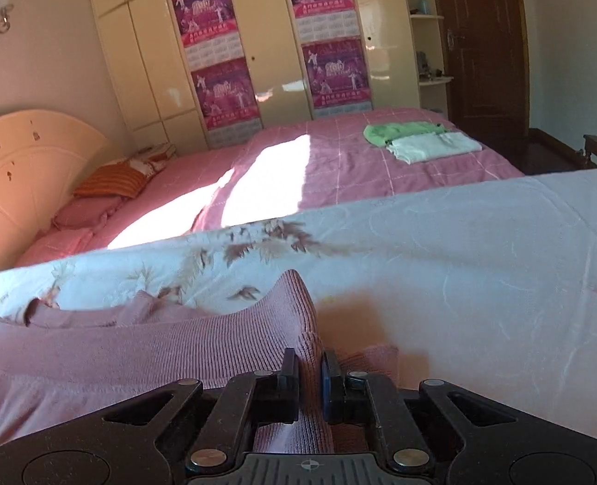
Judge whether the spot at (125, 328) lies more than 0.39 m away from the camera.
no

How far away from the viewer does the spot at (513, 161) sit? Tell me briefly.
Its depth is about 2.13 m.

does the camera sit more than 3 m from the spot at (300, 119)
no

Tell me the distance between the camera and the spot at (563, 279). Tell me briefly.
I'd estimate 0.17 m.

